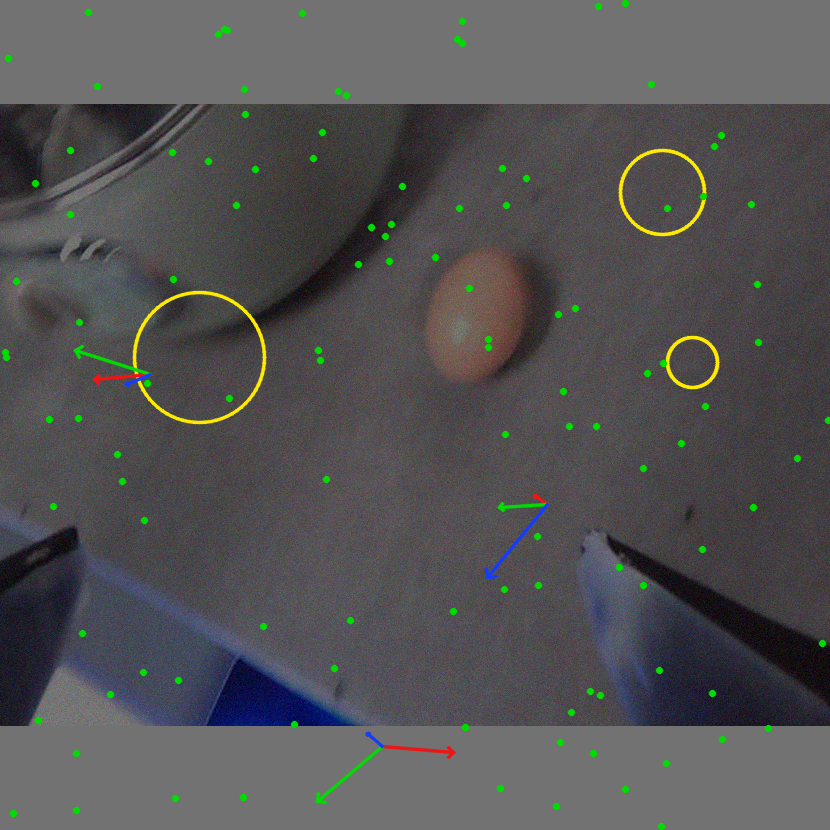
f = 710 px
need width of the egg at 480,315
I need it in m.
0.045 m
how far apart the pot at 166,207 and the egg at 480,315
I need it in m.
0.137 m
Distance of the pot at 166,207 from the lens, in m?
0.288 m
